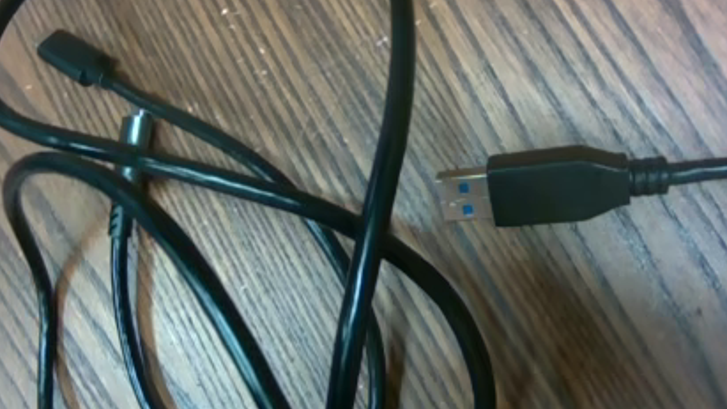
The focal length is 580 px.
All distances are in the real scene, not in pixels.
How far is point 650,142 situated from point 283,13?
0.098 m

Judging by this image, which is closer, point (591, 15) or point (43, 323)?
point (591, 15)

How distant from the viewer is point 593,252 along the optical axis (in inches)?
5.49

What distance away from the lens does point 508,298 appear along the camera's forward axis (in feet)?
0.471

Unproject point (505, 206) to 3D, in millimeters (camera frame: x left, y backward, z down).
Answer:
(-32, -137, 1)

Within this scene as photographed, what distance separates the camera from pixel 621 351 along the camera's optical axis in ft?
0.451

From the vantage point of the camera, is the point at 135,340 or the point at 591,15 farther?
the point at 135,340

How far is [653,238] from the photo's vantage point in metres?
0.137

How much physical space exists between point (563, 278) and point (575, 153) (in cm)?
3.0

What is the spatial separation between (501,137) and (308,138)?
0.050m

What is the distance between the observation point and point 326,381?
0.154 meters

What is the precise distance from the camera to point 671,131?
0.137 m

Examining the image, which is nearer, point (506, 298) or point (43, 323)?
point (506, 298)

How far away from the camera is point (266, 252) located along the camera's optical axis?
0.523 ft

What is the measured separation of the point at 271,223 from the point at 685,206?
0.100 m

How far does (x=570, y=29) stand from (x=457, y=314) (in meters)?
0.072

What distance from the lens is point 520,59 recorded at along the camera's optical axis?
0.145 meters

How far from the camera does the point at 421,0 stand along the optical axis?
0.151 meters

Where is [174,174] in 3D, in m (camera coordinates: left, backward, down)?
(0.053, -0.157, -0.008)

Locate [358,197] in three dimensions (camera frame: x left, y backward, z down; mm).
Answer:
(2, -154, -2)

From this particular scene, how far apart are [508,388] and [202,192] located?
0.098 meters
